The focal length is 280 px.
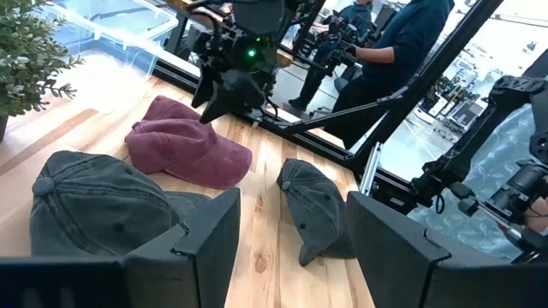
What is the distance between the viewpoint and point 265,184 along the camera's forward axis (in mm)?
603

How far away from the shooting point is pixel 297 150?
81.9 cm

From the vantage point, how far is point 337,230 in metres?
0.460

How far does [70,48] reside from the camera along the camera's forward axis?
41.5cm

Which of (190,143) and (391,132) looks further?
(391,132)

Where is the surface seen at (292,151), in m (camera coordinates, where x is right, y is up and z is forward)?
(0.047, 0.013, 0.794)

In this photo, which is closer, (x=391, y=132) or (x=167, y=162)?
(x=167, y=162)

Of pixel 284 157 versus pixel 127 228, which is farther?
pixel 284 157

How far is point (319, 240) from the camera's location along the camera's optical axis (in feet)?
1.457

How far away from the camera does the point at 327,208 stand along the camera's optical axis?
46.2 cm

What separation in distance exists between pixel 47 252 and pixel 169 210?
0.388 ft

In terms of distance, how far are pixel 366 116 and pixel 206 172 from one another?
0.500 metres

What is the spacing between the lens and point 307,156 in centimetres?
81.4

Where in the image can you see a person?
(402, 51)

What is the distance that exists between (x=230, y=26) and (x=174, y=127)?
0.208m

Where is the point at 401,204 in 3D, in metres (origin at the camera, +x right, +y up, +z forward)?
(0.443, -0.172, 0.979)

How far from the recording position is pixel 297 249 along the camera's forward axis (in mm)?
488

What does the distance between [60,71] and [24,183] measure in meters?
0.152
